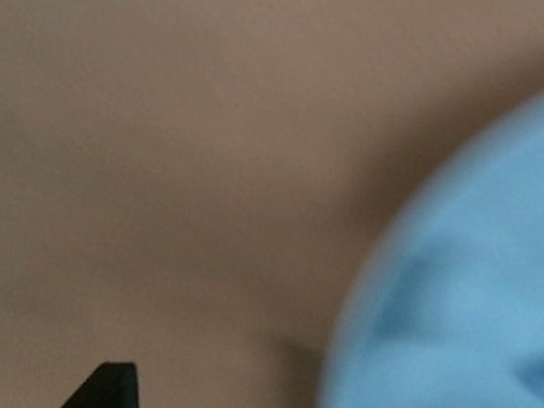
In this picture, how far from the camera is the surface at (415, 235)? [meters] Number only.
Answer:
0.169
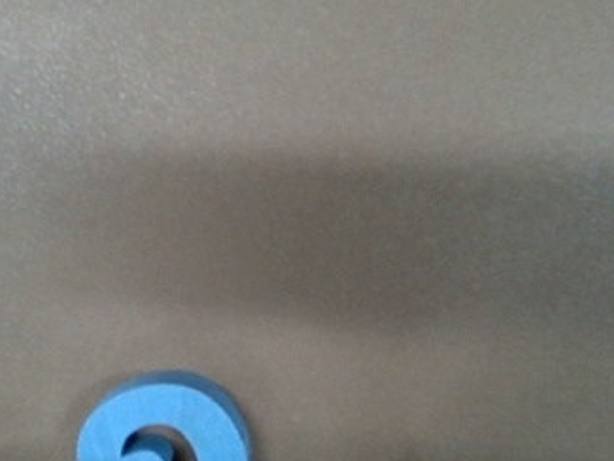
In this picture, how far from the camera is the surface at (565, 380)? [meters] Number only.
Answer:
0.143
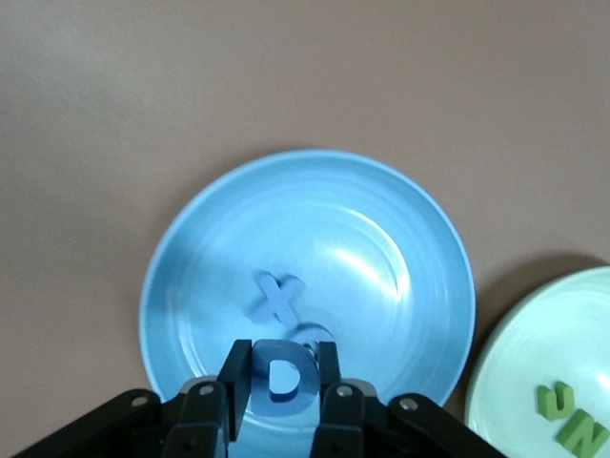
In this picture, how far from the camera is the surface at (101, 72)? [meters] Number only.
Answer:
0.204
